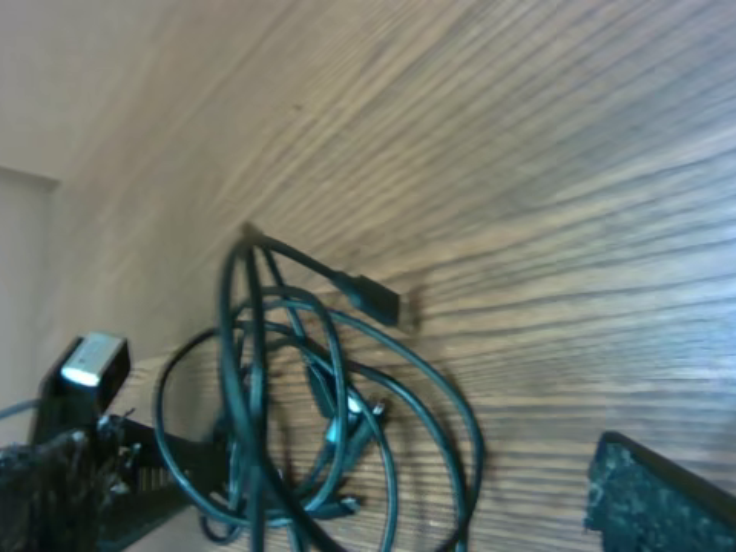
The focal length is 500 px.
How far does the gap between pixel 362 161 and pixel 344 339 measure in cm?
9.5

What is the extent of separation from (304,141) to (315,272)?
0.09 m

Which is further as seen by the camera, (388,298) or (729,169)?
(388,298)

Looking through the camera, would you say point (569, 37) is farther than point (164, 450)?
No

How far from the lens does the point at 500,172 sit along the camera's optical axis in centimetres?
20.4

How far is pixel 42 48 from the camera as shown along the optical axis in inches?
22.92

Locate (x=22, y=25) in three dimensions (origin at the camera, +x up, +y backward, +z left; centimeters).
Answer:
(28.4, -54.8, 39.2)

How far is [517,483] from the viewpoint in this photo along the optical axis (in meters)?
0.18

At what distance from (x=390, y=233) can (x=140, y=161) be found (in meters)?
0.41

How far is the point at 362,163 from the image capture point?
0.875 feet

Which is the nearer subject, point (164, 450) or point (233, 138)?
point (164, 450)

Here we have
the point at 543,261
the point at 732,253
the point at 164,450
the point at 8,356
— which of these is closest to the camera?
the point at 732,253

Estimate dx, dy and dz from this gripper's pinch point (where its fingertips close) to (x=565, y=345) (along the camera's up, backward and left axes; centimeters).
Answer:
(1.0, -8.1, -7.2)

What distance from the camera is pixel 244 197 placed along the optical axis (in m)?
0.36

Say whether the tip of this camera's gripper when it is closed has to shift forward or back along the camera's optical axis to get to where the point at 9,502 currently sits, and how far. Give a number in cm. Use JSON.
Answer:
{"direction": "back", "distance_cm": 3.0}

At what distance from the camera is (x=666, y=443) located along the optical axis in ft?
0.49

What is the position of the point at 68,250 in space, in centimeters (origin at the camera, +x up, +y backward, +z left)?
(3.9, -75.0, 46.1)

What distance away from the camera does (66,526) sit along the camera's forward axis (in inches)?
3.08

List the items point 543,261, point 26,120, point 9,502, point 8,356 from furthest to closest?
point 8,356 > point 26,120 > point 543,261 > point 9,502

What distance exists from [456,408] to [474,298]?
46mm

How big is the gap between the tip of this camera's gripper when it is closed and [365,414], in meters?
0.14

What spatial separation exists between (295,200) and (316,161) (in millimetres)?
28

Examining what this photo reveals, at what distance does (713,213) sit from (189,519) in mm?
373

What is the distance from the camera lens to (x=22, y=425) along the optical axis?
0.80 meters

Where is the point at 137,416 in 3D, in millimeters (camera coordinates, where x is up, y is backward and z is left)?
(-132, -461, 216)

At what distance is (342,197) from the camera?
27.6cm

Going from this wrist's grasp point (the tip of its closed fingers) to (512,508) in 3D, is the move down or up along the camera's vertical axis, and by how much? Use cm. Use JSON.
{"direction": "down", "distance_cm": 5.1}
